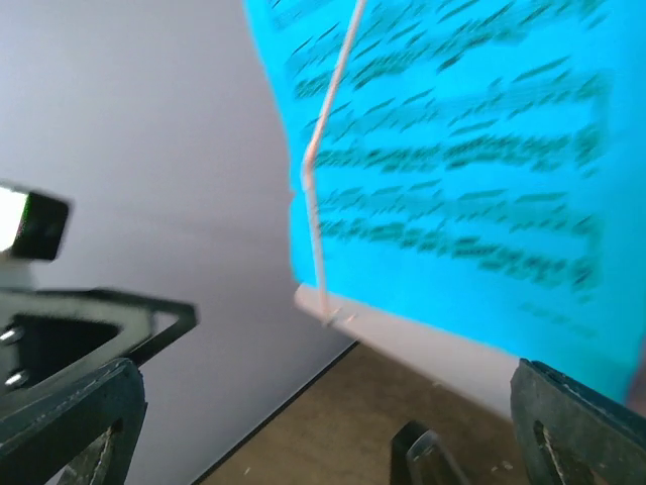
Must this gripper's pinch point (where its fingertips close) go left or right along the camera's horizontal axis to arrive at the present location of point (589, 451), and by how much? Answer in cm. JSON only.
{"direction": "right", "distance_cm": 4.4}

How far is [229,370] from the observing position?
0.768m

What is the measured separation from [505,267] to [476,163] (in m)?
0.041

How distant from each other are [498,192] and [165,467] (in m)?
0.791

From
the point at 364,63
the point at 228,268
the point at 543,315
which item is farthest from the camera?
the point at 228,268

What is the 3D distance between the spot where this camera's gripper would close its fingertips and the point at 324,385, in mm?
757

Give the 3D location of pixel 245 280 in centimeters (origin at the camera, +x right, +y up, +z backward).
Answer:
(-14.6, -7.4, -76.6)

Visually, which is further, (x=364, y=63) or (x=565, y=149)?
(x=364, y=63)

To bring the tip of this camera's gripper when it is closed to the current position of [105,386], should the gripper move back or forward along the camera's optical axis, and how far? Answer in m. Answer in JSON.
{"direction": "back", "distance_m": 0.017}

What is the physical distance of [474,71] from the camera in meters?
0.138

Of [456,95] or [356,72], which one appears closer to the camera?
[456,95]

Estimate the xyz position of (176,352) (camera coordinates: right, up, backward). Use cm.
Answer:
(-25.7, -19.5, -69.6)

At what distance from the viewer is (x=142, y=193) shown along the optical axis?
0.625m

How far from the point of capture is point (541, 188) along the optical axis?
5.03 inches

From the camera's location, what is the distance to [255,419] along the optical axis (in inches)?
32.26

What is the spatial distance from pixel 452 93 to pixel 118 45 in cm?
59.1

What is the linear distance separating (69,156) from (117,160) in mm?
63

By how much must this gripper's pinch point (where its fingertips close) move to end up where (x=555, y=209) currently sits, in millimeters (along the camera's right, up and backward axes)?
(74, 45, -30)

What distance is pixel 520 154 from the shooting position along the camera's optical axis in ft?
0.433

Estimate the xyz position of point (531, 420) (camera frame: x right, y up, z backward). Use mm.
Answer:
(45, -38, -84)

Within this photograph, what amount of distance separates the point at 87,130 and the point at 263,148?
0.297 metres

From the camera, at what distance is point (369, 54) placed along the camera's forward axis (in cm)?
17.7

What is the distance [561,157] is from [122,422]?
0.138 metres

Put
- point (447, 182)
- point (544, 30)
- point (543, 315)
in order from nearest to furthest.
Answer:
point (544, 30), point (543, 315), point (447, 182)

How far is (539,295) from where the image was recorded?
0.453 ft

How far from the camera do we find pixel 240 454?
28.18 inches

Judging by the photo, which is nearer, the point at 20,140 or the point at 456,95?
the point at 456,95
